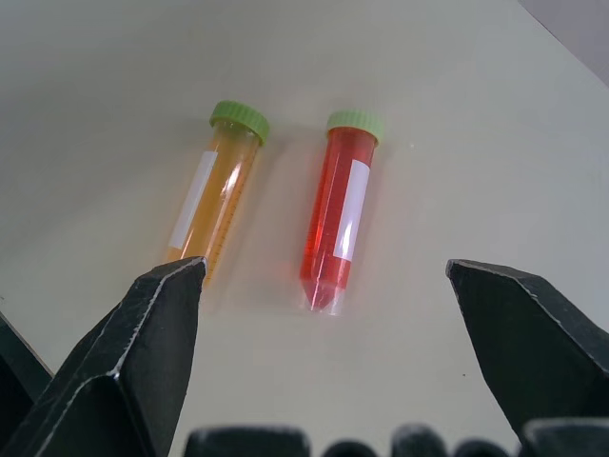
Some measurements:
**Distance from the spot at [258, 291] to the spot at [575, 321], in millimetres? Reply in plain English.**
I get 170 millimeters.

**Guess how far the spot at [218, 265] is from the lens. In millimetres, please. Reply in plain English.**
About 217 millimeters from the camera.

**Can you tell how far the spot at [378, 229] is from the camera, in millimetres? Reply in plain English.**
It's 233 millimeters away.

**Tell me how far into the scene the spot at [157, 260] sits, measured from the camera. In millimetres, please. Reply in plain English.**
I'd estimate 215 millimeters.

